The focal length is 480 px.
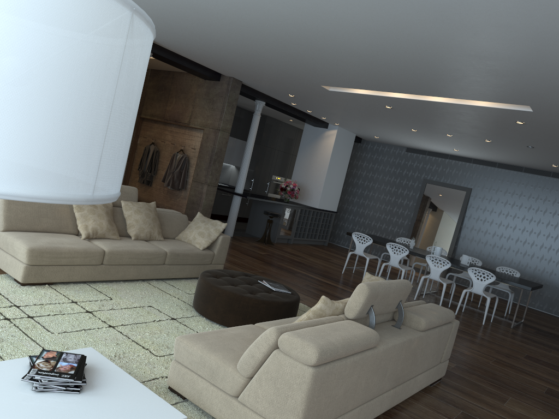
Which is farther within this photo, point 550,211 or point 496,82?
point 550,211

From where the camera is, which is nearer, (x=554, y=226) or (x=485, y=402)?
(x=485, y=402)

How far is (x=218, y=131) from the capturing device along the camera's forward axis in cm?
871

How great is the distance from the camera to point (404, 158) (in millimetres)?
12599

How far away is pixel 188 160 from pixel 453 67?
550cm

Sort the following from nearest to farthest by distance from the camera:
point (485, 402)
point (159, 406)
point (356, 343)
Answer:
point (159, 406), point (356, 343), point (485, 402)

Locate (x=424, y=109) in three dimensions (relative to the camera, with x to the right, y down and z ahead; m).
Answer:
(2.22, -1.52, 7.40)

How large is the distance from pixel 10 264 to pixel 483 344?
18.3 ft

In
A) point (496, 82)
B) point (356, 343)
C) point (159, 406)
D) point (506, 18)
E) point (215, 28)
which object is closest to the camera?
point (159, 406)

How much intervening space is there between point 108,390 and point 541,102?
5.29 metres

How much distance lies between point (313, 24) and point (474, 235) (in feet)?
27.2

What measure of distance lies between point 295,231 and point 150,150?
3.77 metres

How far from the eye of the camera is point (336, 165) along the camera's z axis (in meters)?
12.1

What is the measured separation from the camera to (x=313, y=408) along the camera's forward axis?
251cm

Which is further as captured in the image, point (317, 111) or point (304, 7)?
point (317, 111)

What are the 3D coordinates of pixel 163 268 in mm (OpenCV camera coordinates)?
(-1304, 666, 5443)

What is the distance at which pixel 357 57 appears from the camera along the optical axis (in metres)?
5.47

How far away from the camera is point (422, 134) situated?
9843 millimetres

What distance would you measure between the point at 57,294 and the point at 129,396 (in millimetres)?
2085

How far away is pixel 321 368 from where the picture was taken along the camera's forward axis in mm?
2491

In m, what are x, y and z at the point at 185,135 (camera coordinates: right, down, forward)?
(-1.82, -1.43, 9.36)

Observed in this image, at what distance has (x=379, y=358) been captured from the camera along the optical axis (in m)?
3.08

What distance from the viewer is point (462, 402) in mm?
4098
